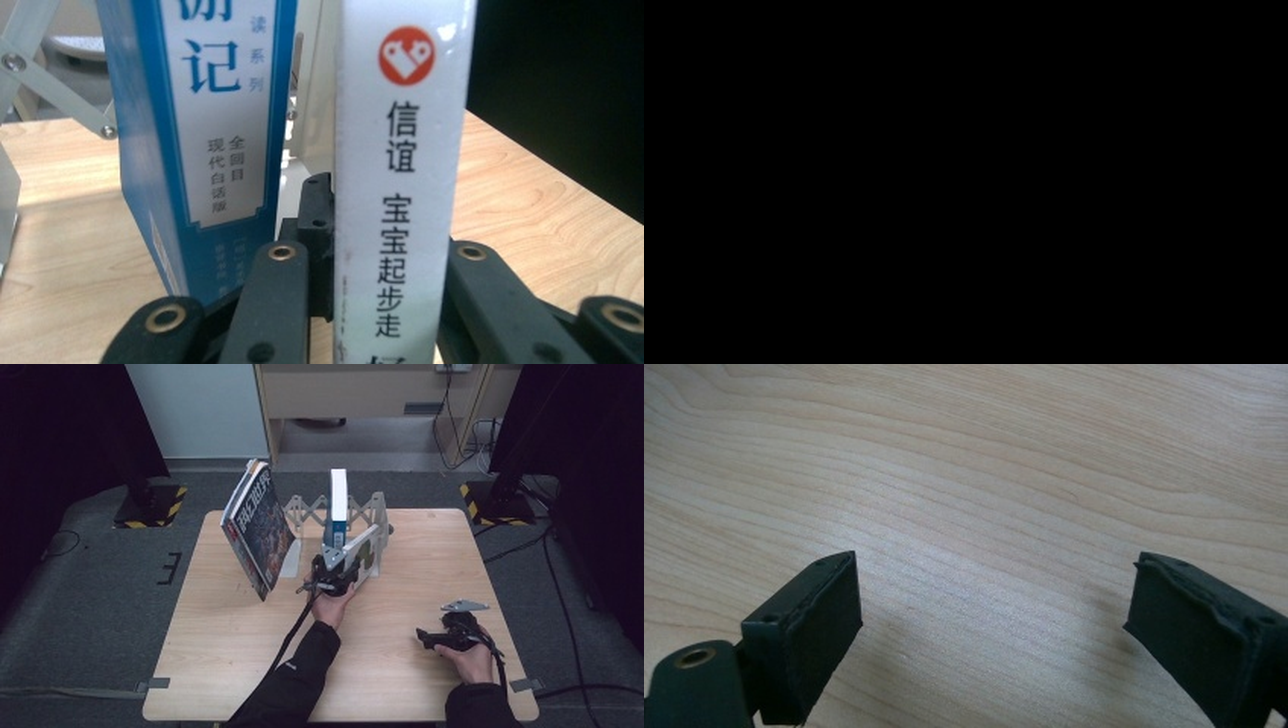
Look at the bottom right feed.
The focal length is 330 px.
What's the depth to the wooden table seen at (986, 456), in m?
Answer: I'd say 0.139 meters.
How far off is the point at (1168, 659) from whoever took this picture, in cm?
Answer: That's 7.7 centimeters.
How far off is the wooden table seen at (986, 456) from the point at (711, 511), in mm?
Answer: Roughly 116 millimeters.
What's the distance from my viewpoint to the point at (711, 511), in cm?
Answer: I'd estimate 13.5 centimeters.
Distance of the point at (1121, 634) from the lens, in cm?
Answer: Somewhere near 10.7 centimeters.
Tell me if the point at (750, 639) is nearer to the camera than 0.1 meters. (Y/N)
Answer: Y.
